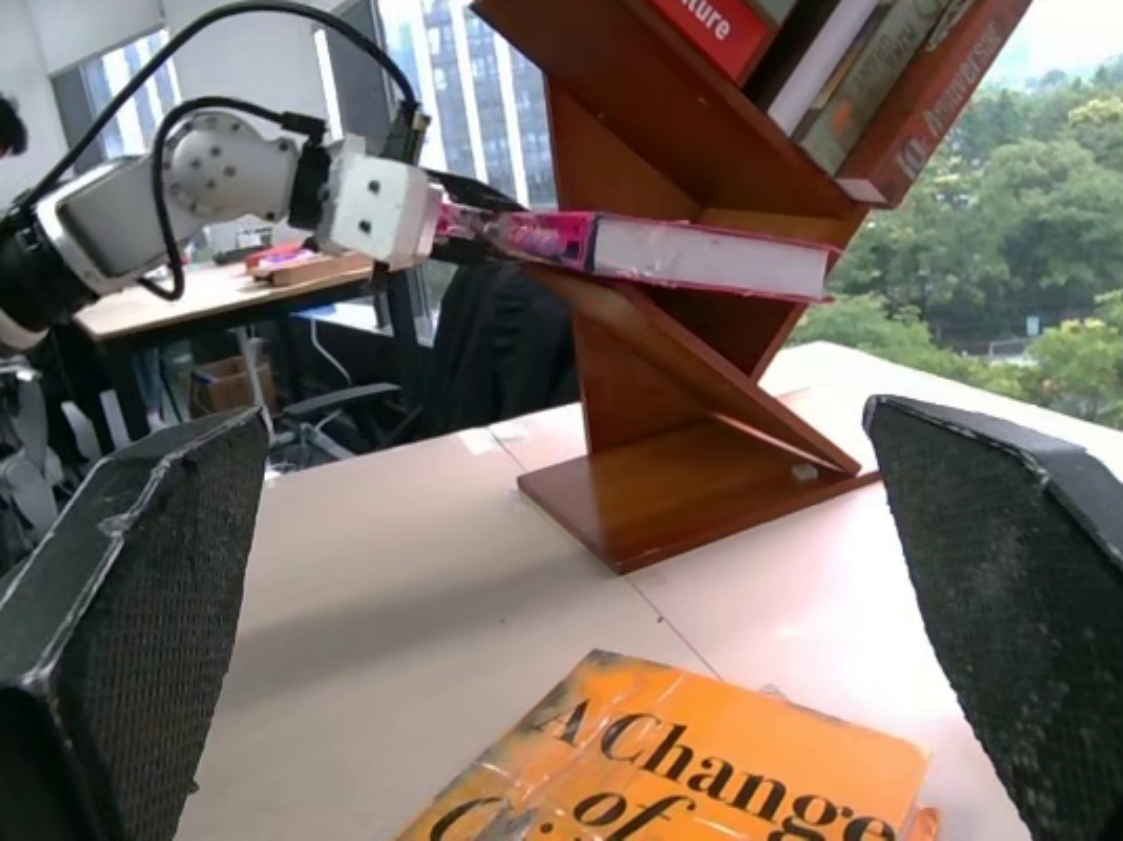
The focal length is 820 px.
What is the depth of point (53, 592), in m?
0.062
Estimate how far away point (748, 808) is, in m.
0.263
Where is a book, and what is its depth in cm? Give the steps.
Position in the image: (926, 101)
Opposite edges: (944, 13), (1000, 50)
Apparent size = √((1000 − 944)² + (50 − 13)²) = 67 px
True size ≈ 3.7 cm
Distance from the camera = focal length × true size ÷ apparent size = 820 × 3.7 ÷ 67 = 45.3 cm
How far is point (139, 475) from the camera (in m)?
0.074
